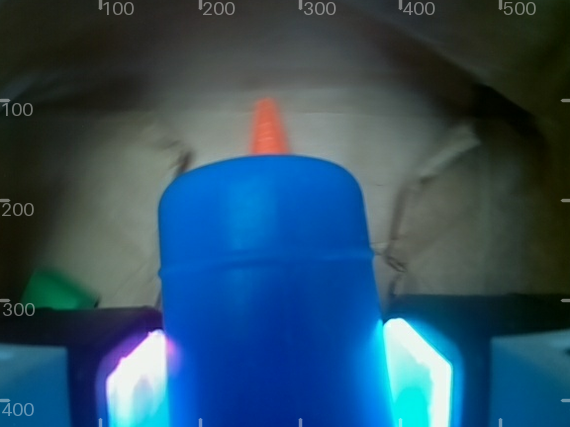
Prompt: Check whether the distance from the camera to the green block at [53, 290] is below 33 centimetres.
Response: Yes.

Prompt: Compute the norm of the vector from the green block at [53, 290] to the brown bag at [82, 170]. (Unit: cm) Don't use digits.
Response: Six centimetres.

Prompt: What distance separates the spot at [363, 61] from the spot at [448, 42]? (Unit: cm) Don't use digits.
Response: Five centimetres.

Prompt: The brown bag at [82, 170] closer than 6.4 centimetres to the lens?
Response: No.

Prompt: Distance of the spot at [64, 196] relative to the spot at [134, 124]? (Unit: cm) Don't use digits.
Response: Five centimetres.

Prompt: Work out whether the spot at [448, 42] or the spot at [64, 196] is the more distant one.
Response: The spot at [64, 196].

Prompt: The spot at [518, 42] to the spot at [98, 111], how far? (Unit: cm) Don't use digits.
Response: Seventeen centimetres.

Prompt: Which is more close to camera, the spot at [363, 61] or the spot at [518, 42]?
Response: The spot at [518, 42].

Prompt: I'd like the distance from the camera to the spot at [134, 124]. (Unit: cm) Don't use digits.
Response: Fifteen centimetres.

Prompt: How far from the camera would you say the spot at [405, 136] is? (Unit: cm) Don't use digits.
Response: Sixteen centimetres.

